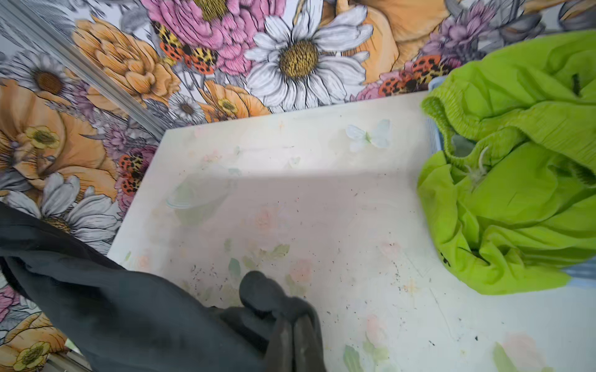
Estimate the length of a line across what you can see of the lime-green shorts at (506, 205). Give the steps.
Physical span ≈ 35.5 cm
Opposite edges: (506, 47), (506, 294)
Span in the image = 294 - 47 = 247 px
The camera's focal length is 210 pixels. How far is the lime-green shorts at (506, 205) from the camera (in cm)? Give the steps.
Distance from the camera = focal length * physical span / span in the image = 210 * 35.5 / 247 = 30.2 cm
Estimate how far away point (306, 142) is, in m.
0.555
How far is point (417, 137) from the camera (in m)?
0.453
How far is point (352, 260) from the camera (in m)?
0.399
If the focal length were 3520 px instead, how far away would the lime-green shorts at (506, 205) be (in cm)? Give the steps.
Distance from the camera = focal length * physical span / span in the image = 3520 * 35.5 / 247 = 505.9 cm
